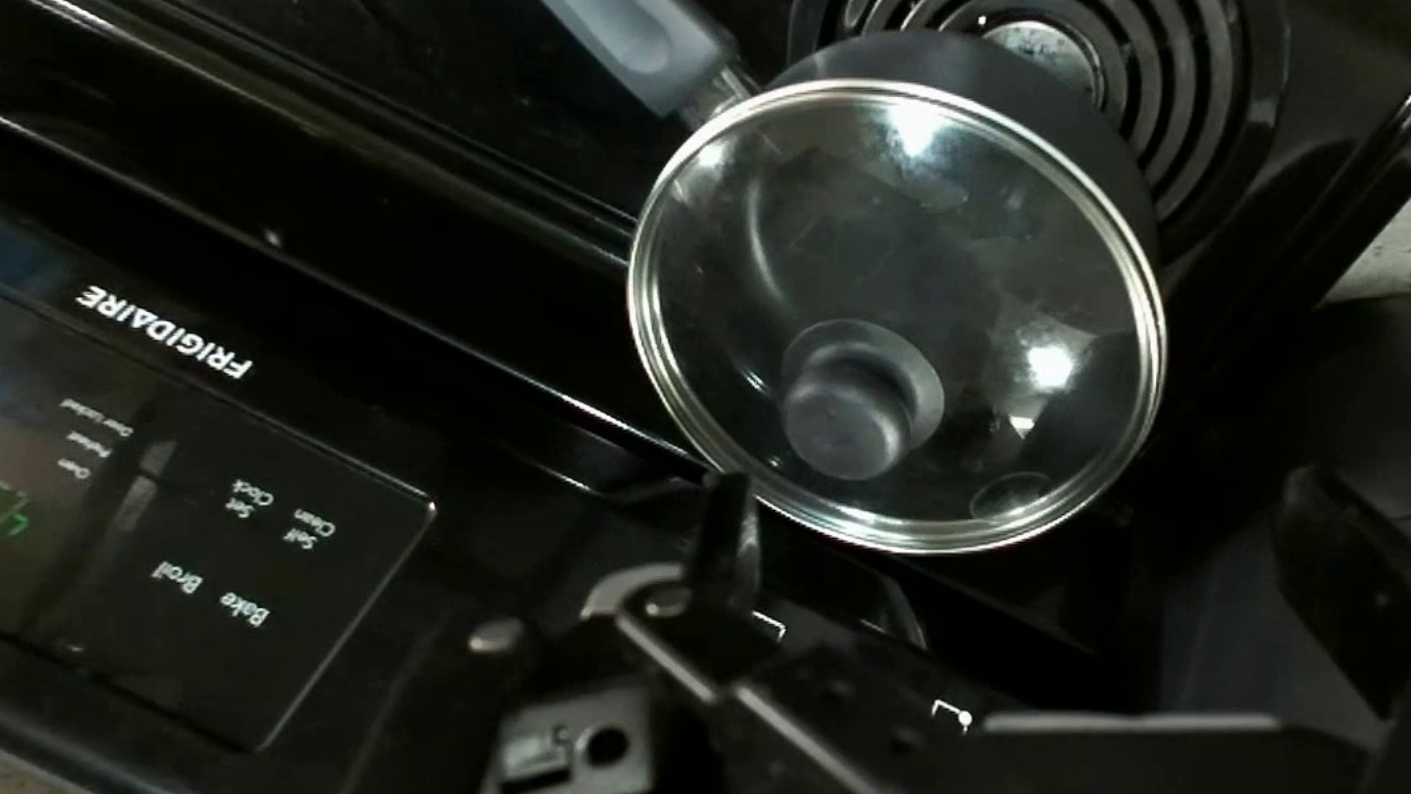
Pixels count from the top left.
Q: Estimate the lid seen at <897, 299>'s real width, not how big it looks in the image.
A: Approx. 0.188 m
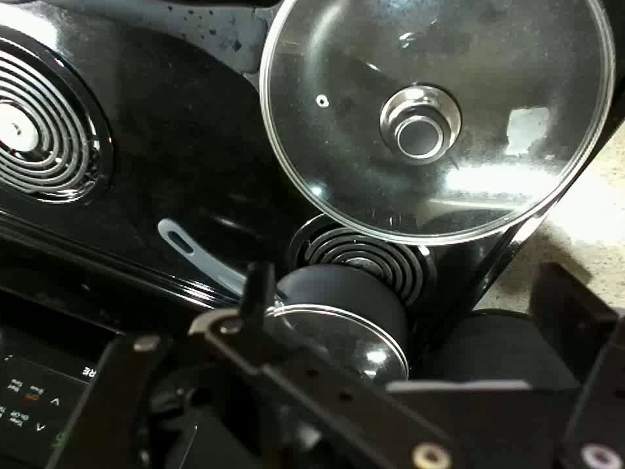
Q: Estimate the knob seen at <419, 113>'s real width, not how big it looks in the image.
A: Approx. 0.071 m
